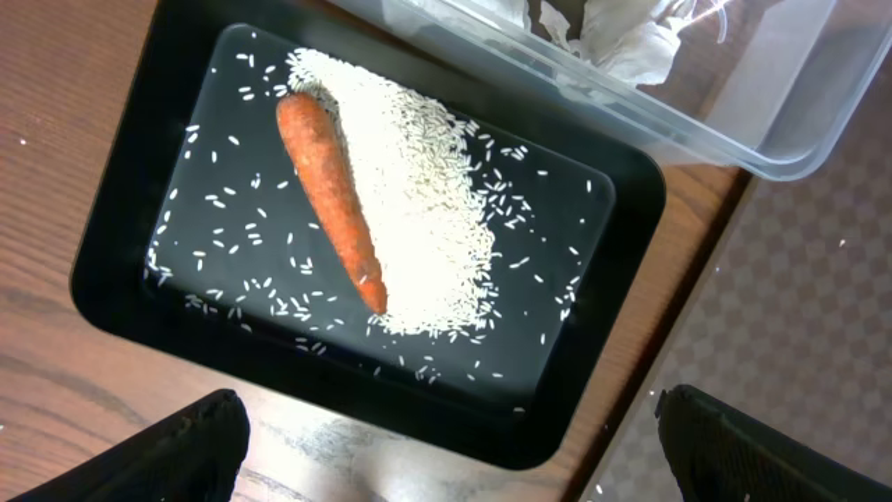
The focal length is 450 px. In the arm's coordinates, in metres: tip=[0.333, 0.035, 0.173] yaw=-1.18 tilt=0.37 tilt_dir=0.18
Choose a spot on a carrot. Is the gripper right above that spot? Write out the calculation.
Carrot: at (304, 123)
Where the gripper would land: (423, 280)
Gap right in the picture ≈ -0.062 m
Gap up in the picture ≈ 0.087 m
Picture right, in the arm's axes = (cos(yaw), sin(yaw)) = (cos(-1.18), sin(-1.18)) = (0.381, -0.925)
Picture up, in the arm's axes = (-sin(yaw), cos(yaw)) = (0.925, 0.381)
Move = gap right * picture right + gap up * picture up = -0.062 * (0.381, -0.925) + 0.087 * (0.925, 0.381) = (0.057, 0.090) m
New position = tip + move = (0.333, 0.035) + (0.057, 0.090) = (0.390, 0.125) m
Length of the move = sqrt(0.057^2 + 0.090^2) = 0.107 m
Lined up (within 0.02 m)? 0.107 >= 0.02, so no
